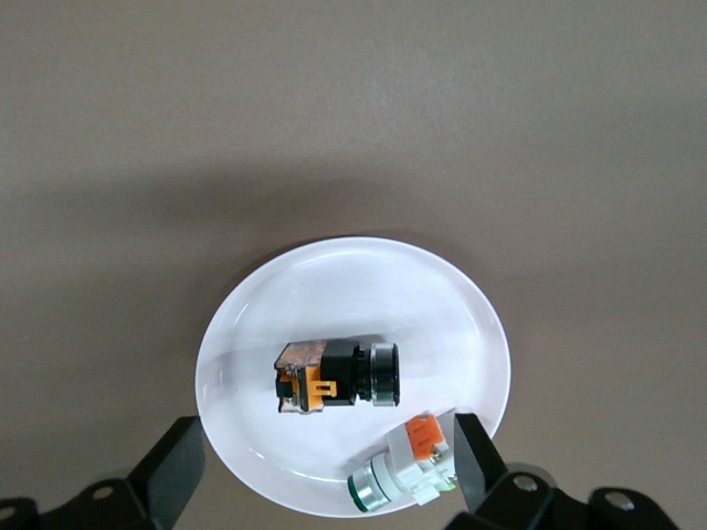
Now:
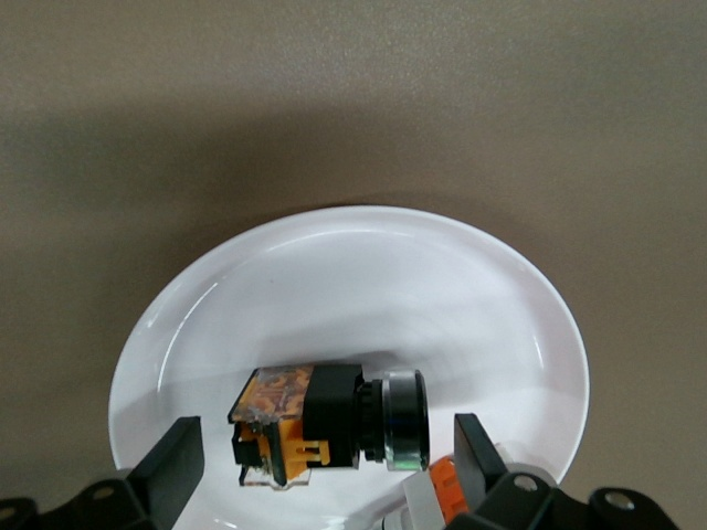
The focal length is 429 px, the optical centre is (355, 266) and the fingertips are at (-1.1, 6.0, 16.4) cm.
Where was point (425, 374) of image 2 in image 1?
[399, 346]
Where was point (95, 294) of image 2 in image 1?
[189, 290]
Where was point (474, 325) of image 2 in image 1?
[434, 317]
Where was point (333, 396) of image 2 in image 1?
[340, 355]
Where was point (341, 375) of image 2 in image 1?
[345, 346]
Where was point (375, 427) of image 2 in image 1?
[365, 375]
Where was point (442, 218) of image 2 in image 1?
[413, 247]
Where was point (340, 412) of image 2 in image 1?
[344, 364]
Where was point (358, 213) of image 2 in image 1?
[359, 241]
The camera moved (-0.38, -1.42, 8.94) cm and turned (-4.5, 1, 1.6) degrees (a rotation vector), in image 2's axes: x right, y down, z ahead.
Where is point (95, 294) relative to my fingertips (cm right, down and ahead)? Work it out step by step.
Same point in image 1: (189, 290)
Lens distortion: small
Without the rotation = (189, 290) rotated by (4.5, -1, -1.6) degrees = (181, 261)
Parallax in x = 181 - 95 = 86 px
Pixels from centre = 181 - 355 = -174 px
Depth = (focal length · move right - pixels from centre · move ahead) / parallax = (429 · (-0.38) - (-174) · 8.94) / 86 = (-163.02 - (-1555.56)) / 86 = 1392.54 / 86 = 16.2 cm
Right of the camera = (x - centre x) · depth / focal length = (95 - 355) · 16.2 / 429 = -9.8 cm
Down from the camera = (y - centre y) · depth / focal length = (294 - 266) · 16.2 / 429 = 1.1 cm
From the fingertips = (right, down, depth) - fingertips = (-9.8, 1.1, 16.2) - (-1.1, 6.0, 16.4) = (-8.7, -4.9, -0.2) cm
Would the fingertips close on that exact spot? no
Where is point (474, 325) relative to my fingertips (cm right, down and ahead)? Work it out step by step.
Same point in image 1: (434, 317)
Lens distortion: small
Without the rotation = (434, 317) rotated by (4.5, -1, -1.6) degrees = (427, 281)
Parallax in x = 427 - 474 = -47 px
Pixels from centre = 427 - 355 = 72 px
Depth = (focal length · move right - pixels from centre · move ahead) / parallax = (429 · (-0.38) - 72 · 8.94) / (-47) = (-163.02 - 643.68) / (-47) = -806.7 / (-47) = 17.2 cm
Right of the camera = (x - centre x) · depth / focal length = (474 - 355) · 17.2 / 429 = 4.8 cm
Down from the camera = (y - centre y) · depth / focal length = (325 - 266) · 17.2 / 429 = 2.4 cm
From the fingertips = (right, down, depth) - fingertips = (4.8, 2.4, 17.2) - (-1.1, 6.0, 16.4) = (5.9, -3.6, 0.8) cm
Would the fingertips close on that exact spot? no
